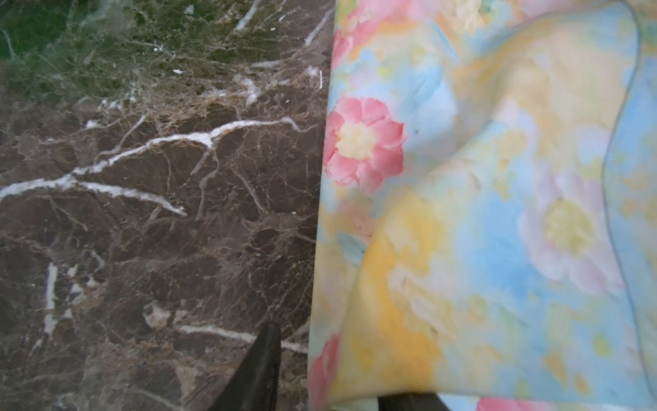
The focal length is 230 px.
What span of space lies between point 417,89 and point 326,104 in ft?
0.176

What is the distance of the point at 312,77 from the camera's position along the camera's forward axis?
15.0 cm

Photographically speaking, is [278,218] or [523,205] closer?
[523,205]

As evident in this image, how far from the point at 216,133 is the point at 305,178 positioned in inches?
2.64

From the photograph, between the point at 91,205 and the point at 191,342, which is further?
the point at 91,205

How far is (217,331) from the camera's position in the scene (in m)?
0.125

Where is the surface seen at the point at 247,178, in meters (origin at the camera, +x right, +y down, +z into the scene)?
(-0.048, -0.015, 0.141)

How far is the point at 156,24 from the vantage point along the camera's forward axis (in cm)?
17.4

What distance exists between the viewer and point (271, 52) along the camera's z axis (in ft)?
0.515

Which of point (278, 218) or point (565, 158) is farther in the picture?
point (278, 218)

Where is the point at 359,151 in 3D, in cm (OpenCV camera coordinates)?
(1.8, -2.7, 12.1)

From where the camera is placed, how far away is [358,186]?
0.119m

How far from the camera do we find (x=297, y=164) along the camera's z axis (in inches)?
5.46

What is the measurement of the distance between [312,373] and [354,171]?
95mm

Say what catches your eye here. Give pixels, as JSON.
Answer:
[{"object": "skirt", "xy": [462, 212]}]

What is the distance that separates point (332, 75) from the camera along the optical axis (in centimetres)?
13.6

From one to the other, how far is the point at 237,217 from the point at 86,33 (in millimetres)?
195

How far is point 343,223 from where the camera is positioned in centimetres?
11.7
